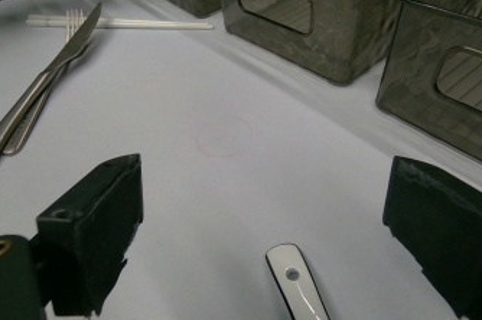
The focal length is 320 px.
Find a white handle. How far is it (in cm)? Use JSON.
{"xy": [289, 265], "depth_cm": 14.6}
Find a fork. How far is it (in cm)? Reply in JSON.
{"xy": [26, 124], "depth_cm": 25.2}
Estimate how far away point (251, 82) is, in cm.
25.8
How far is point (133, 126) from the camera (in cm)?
24.0
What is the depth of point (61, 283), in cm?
6.4
